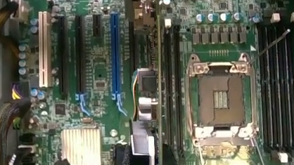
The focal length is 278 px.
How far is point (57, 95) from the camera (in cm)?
32.2
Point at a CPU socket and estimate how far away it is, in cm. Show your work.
Position in the image: (221, 100)
Opposite edges: (220, 62), (222, 142)
Apparent span = sqrt((222 - 220)^2 + (142 - 62)^2) = 80 px
True span: about 8.7 cm
Distance = focal length * true span / apparent span = 278 * 8.7 / 80 = 30.2 cm
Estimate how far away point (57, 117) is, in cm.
32.1
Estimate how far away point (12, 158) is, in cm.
30.9
